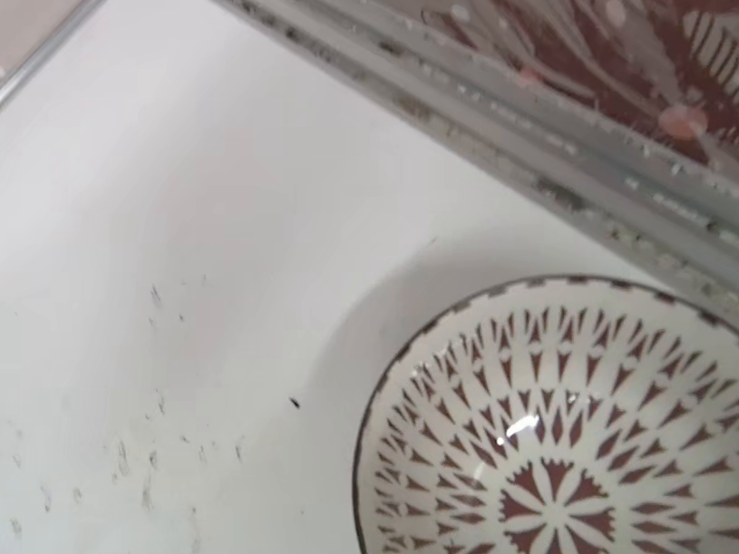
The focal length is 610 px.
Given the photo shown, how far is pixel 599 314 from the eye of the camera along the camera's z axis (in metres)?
0.199

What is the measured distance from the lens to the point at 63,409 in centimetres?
26.8

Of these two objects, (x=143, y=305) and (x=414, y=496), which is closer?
(x=414, y=496)

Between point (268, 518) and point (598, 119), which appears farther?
point (598, 119)

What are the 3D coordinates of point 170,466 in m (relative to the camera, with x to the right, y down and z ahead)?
(-0.087, 0.077, 0.249)

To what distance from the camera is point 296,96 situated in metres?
0.318

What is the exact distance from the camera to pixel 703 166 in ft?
1.031

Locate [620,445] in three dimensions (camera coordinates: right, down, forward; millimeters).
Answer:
(77, 51, 212)

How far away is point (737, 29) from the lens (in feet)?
0.829

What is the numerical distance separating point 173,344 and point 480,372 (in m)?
0.140

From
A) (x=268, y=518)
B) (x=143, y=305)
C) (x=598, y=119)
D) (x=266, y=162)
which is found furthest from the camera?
(x=598, y=119)

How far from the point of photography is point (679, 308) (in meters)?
0.186

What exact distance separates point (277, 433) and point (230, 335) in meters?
0.049

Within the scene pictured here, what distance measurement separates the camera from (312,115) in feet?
1.021

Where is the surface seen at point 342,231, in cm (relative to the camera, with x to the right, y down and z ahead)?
(-1.5, -1.8, 28.1)

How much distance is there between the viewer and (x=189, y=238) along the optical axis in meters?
0.295

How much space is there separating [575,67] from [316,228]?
0.146 m

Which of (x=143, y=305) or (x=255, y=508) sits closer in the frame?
(x=255, y=508)

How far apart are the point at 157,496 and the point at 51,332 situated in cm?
10.4

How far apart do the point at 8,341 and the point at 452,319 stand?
0.234m

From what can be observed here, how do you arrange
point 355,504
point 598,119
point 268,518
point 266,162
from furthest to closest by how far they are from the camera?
point 598,119 > point 266,162 > point 268,518 > point 355,504

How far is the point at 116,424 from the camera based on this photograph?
26.1cm

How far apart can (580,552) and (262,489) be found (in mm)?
114
